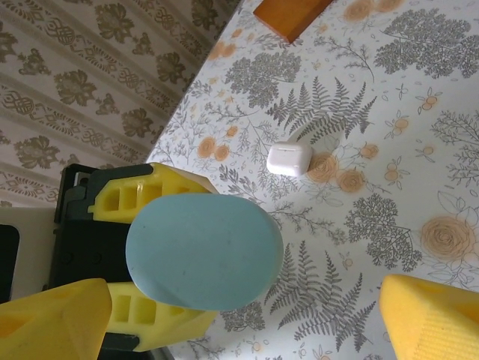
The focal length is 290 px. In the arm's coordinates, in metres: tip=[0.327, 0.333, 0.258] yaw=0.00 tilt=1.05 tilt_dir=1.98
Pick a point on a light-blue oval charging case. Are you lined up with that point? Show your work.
Light-blue oval charging case: at (204, 251)
Spot straight below the gripper: (245, 291)
Offset right in the image ≈ -0.011 m
Offset up in the image ≈ 0.013 m
Image right, in the arm's axes = (cos(yaw), sin(yaw)) = (cos(0.00), sin(0.00)) = (1.000, 0.000)
Image up, in the arm's axes = (-sin(yaw), cos(yaw)) = (0.000, 1.000)
Move = offset right * image right + offset up * image up = -0.011 * (1.000, 0.000) + 0.013 * (0.000, 1.000) = (-0.011, 0.013) m
Target = tip + move = (0.327, 0.333) + (-0.011, 0.013) = (0.316, 0.346) m
Distance to move = sqrt((-0.011)^2 + 0.013^2) = 0.017 m
Lined up (within 0.02 m)? 0.017 < 0.02, so yes
